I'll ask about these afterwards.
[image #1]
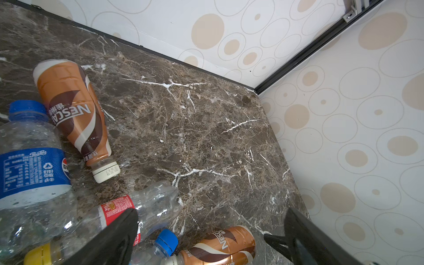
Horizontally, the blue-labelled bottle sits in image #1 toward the left.
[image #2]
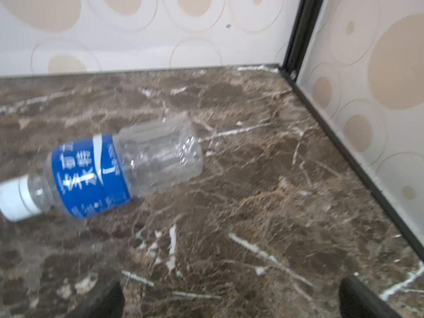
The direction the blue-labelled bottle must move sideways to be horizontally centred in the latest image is right.
